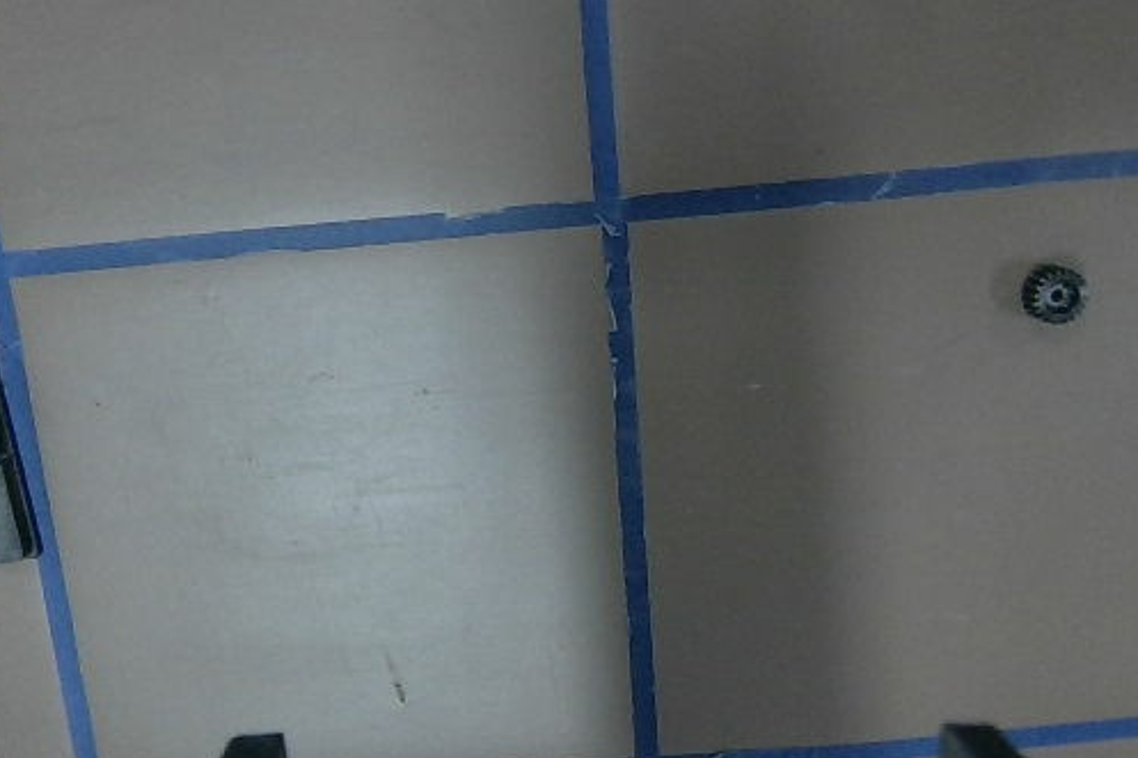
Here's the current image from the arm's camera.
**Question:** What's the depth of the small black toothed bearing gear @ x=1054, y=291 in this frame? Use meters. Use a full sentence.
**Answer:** Seen from the camera, the small black toothed bearing gear @ x=1054, y=291 lies at a depth of 0.407m.

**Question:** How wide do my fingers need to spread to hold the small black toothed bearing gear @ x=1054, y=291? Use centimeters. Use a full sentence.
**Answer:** Edge to edge, the small black toothed bearing gear @ x=1054, y=291 spans 2.4cm.

